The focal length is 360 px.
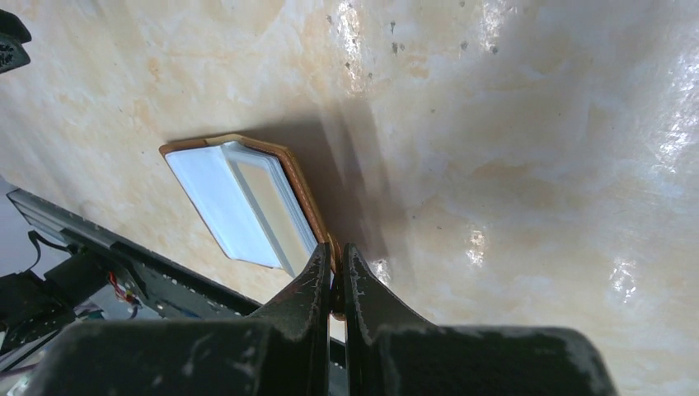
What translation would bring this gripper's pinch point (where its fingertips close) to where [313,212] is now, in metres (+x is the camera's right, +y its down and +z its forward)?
(-0.012, -0.015, 0.011)

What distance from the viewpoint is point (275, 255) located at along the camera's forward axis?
0.212m

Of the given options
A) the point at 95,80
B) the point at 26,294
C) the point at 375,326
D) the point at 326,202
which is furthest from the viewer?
the point at 26,294

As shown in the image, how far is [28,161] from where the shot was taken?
0.468m

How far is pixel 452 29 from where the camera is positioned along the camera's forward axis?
11.6 centimetres

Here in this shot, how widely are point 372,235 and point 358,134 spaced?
5.9 centimetres

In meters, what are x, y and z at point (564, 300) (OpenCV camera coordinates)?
(0.092, 0.043, 0.152)

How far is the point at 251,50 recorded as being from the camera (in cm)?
16.5

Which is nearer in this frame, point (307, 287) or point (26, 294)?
point (307, 287)

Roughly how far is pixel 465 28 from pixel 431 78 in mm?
20

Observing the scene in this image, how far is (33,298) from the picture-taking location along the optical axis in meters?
0.447

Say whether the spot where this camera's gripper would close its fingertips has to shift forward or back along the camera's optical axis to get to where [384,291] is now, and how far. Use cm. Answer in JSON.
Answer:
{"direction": "back", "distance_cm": 5.5}

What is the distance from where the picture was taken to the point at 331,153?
0.575ft

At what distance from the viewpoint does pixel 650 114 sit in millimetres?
101

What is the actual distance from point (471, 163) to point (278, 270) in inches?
7.06

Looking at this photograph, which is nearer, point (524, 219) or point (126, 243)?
point (524, 219)

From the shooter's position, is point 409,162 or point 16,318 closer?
point 409,162

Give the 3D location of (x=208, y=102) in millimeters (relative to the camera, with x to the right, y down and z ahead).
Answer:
(-81, -56, 203)

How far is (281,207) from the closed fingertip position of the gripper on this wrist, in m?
0.039

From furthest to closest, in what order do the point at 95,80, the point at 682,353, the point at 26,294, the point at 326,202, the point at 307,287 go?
the point at 26,294
the point at 95,80
the point at 326,202
the point at 682,353
the point at 307,287

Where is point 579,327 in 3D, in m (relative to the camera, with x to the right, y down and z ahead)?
(0.101, 0.056, 0.155)

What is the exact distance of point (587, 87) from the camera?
0.106 metres

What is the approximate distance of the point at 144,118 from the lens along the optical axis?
249 mm

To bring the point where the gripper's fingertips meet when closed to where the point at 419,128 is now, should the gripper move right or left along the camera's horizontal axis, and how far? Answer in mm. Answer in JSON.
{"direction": "right", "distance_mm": 32}

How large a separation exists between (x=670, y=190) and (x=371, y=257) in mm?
134

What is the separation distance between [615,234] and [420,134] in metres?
0.078

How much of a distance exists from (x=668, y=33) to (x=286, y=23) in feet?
0.413
